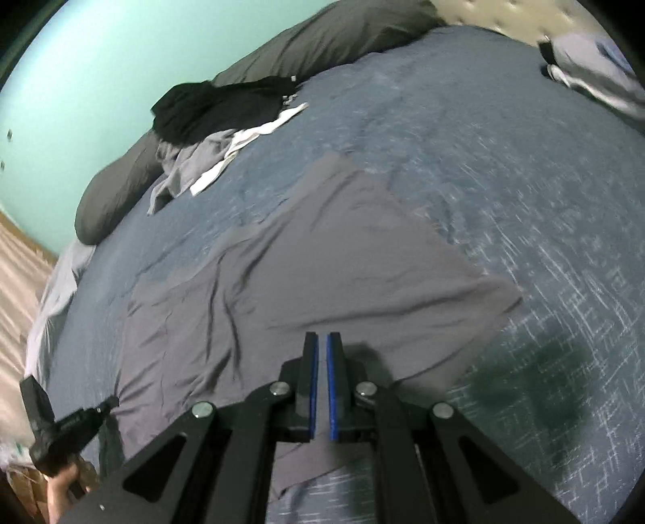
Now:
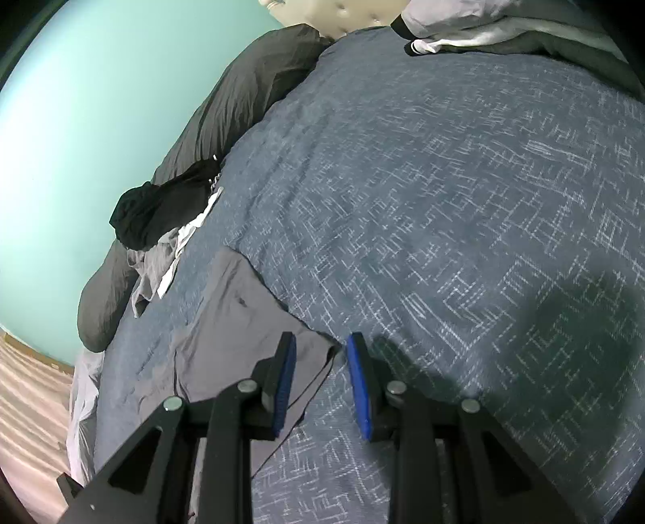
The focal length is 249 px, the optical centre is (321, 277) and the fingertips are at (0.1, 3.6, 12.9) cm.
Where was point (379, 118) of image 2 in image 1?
[524, 111]
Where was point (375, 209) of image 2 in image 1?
[540, 185]
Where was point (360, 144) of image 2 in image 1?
[510, 123]
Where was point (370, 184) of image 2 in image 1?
[532, 161]
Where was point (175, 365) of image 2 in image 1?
[220, 272]
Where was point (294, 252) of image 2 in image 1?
[455, 185]
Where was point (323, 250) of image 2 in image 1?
[495, 197]
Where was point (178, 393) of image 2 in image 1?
[216, 313]
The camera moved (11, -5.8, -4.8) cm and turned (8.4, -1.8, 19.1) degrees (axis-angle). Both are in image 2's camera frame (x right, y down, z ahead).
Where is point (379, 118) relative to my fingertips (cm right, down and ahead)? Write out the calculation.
Match in image 1: (524, 111)
Lens distortion: too large to triangulate
Depth by eye ≈ 24.3 cm
Right of the camera ≈ 6.8 cm
Down from the camera ≈ -18.7 cm
Offset = (right, down, depth) − fingertips = (6.8, -18.7, 24.3) − (0.1, 3.6, 12.9) = (6.7, -22.3, 11.4) cm
If I closed now, would that point be between the fingertips? no
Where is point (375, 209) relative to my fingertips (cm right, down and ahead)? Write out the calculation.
Match in image 1: (540, 185)
Lens distortion: too large to triangulate
Depth by eye ≈ 18.6 cm
Right of the camera ≈ 4.2 cm
Down from the camera ≈ -5.3 cm
Offset = (right, down, depth) − fingertips = (4.2, -5.3, 18.6) − (0.1, 3.6, 12.9) = (4.1, -8.9, 5.7) cm
If I closed now, would that point be between the fingertips? no
